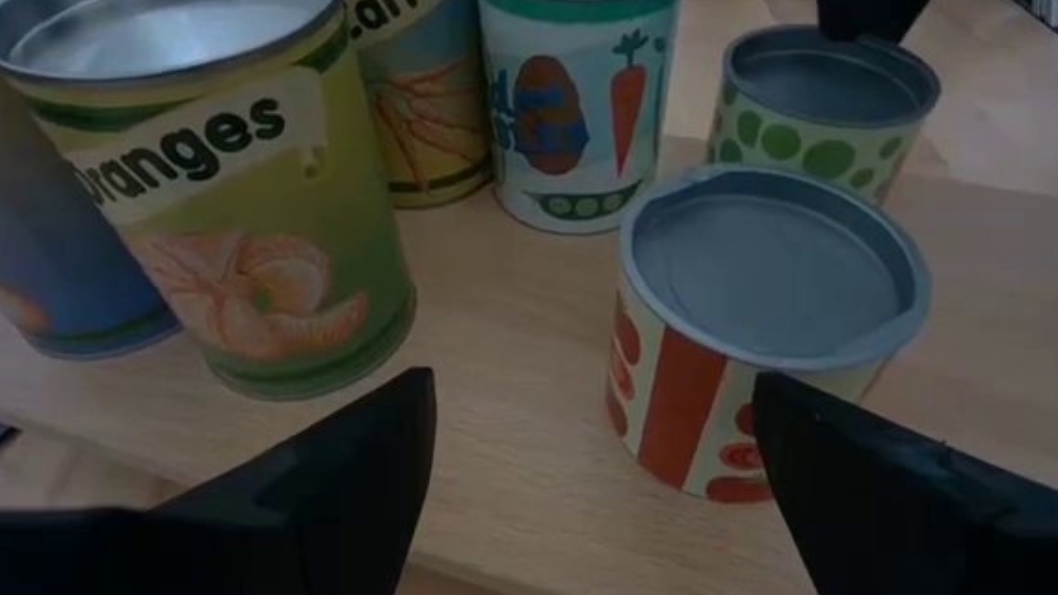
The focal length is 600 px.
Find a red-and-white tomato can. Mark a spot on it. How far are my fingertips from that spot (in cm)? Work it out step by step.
Where the fingertips would meet: pixel (608, 404), depth: about 11.0 cm
Red-and-white tomato can: pixel (770, 331), depth: about 12.3 cm
Forward = object depth - fingertip depth = 12.3 - 11.0 = 1.3 cm
Right of the fingertips: about 3.4 cm
Down from the fingertips: about -1.2 cm
Straight-line distance = sqrt(forward^2 + right^2 + down^2) = sqrt(1.3^2 + 3.4^2 + (-1.2)^2) = 3.8 cm
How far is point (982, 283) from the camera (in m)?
0.206
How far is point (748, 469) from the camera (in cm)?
14.1
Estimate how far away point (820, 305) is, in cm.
12.7
